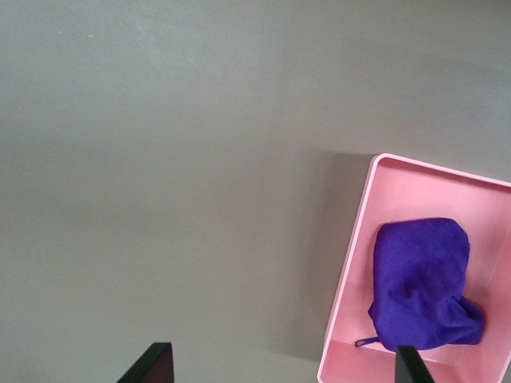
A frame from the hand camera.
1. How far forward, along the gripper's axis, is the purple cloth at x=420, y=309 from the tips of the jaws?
37.8 centimetres ahead.
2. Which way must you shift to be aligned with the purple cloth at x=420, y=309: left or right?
For the purple cloth at x=420, y=309, it's right.
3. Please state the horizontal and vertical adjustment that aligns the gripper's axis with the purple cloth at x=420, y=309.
Go 17.3 centimetres right and 12.3 centimetres down.
